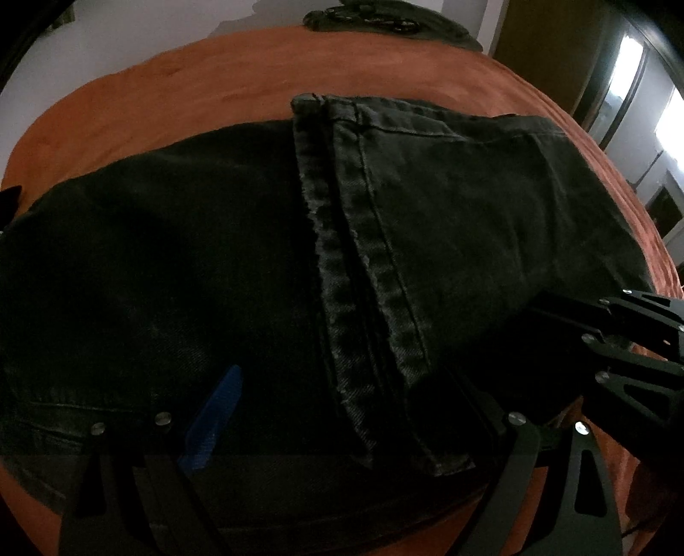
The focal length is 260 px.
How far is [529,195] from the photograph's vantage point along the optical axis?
0.14 m

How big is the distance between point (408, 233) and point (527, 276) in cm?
8.2

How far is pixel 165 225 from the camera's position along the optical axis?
112mm

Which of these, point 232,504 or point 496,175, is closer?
point 232,504

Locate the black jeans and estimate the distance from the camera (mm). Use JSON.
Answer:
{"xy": [256, 278], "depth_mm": 115}

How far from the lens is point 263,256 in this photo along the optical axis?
0.12 meters

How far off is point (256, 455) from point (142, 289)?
0.317 feet

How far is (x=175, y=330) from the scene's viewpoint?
0.338 feet

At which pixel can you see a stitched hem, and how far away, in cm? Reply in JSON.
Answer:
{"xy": [354, 273], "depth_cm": 11.4}

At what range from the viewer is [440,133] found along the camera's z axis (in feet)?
0.48

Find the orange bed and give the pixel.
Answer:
[192, 81]

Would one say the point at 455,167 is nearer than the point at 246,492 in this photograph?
No

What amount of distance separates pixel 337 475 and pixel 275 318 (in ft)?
0.26

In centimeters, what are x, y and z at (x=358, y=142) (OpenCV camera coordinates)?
(1.0, -7.8, 12.6)

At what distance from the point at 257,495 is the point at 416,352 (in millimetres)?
100

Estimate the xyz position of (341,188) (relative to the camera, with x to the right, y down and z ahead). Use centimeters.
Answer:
(0.1, -4.7, 11.8)

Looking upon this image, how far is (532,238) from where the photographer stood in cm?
13.5

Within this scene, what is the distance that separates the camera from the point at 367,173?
122 mm

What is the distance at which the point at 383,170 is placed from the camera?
0.13m
